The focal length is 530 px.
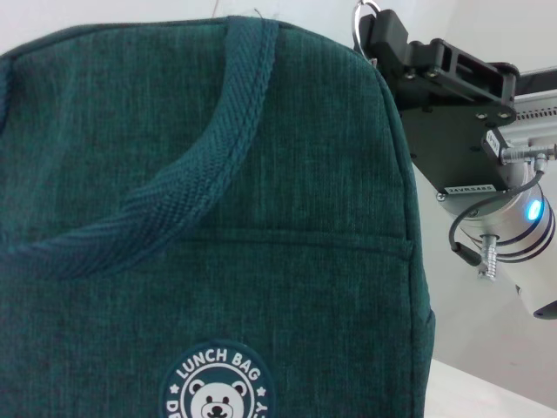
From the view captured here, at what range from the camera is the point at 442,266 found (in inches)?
54.23

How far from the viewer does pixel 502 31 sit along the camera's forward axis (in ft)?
4.389

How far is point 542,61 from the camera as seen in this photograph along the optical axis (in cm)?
130.4

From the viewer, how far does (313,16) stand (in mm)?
799

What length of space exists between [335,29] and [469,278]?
777 millimetres

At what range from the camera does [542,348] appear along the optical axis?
1278 millimetres

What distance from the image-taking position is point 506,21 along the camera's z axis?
133.7 centimetres

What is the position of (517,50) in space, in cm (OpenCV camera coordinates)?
(60.4, -39.8, 132.4)

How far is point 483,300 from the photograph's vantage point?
4.382 ft

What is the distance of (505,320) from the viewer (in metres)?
1.311

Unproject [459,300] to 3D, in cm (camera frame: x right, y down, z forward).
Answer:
(47.4, 22.5, 135.6)

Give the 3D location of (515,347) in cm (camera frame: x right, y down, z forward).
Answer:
(58.7, 33.0, 129.7)

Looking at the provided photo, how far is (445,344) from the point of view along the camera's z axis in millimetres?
1358
